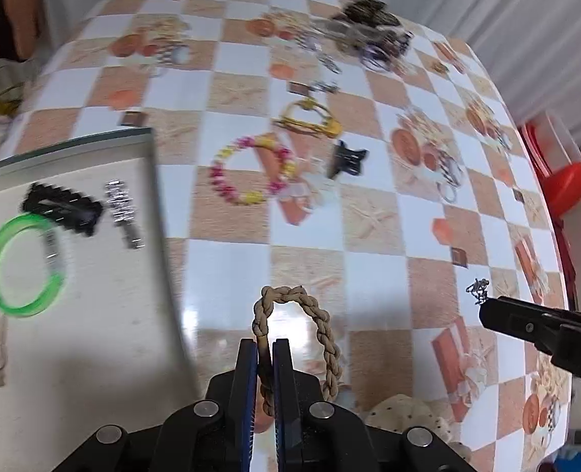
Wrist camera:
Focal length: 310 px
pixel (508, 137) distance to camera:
42.8 cm.
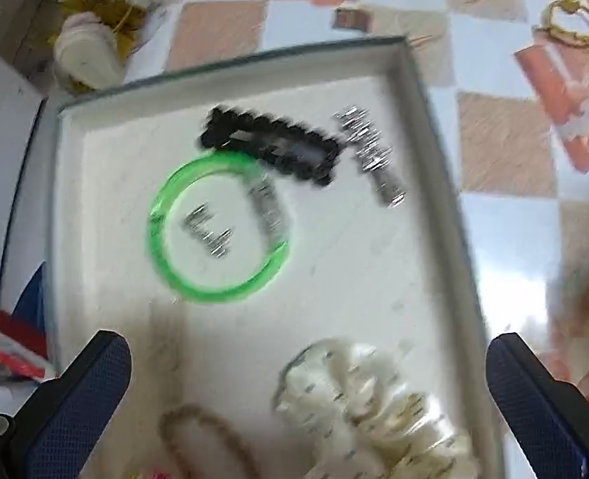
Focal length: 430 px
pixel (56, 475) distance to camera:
6.7 cm.
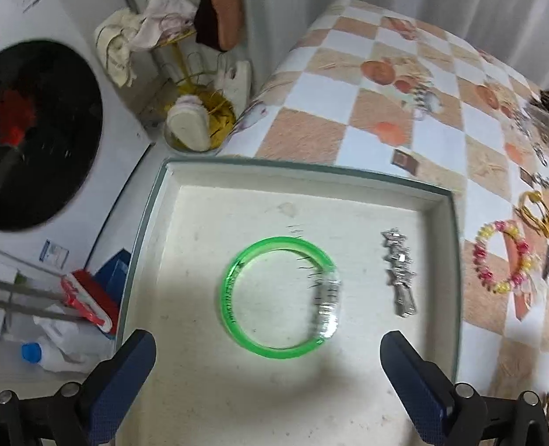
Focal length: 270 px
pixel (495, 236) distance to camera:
18.3 cm.
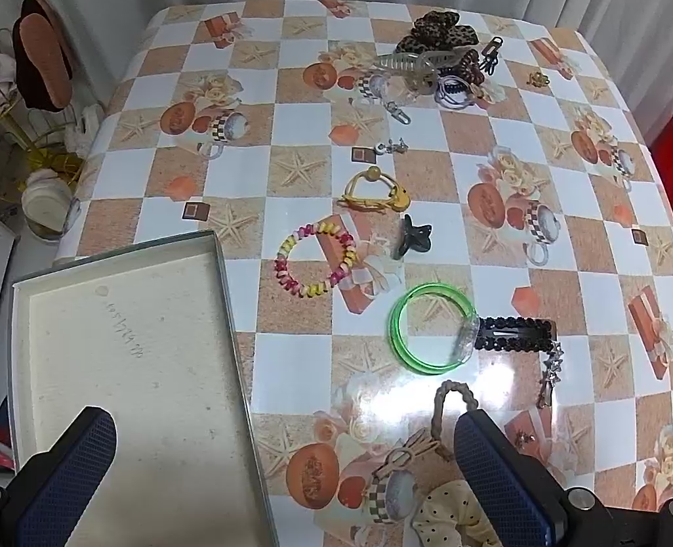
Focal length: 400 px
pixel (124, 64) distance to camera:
75.1 cm.
